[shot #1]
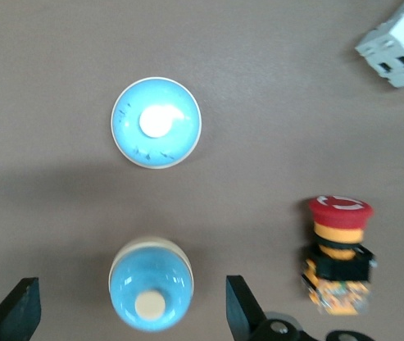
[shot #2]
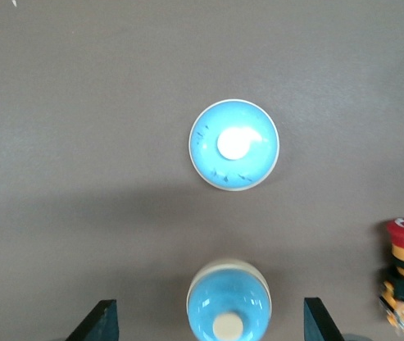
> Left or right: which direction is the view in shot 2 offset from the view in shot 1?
left
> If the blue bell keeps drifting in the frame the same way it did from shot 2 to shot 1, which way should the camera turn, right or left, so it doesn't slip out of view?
left
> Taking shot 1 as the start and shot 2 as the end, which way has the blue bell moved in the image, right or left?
right
